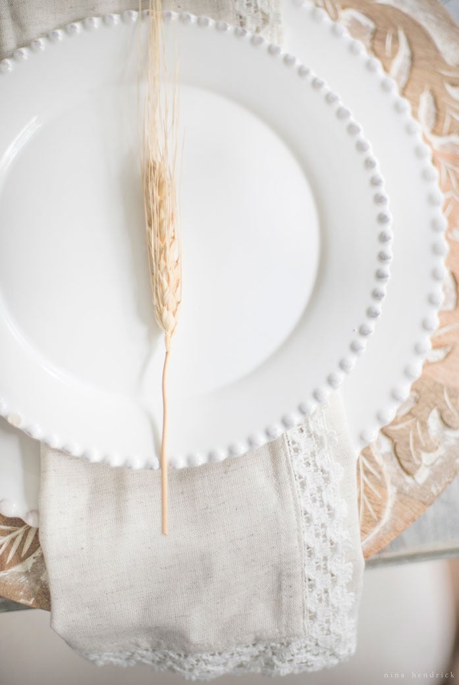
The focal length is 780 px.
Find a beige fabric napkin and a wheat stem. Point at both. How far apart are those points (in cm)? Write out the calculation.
Beige fabric napkin: pixel (213, 558), depth ≈ 42.9 cm
Wheat stem: pixel (164, 446), depth ≈ 42.0 cm
Gap across the image ≈ 6.7 cm
Depth gap = 42.9 - 42.0 = 0.9 cm
Straight-line distance = √(gap across the image² + depth gap²) = √(6.7² + 0.9²) = 6.8 cm
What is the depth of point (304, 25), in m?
0.447
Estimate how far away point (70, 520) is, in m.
0.428
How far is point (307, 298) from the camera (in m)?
0.441
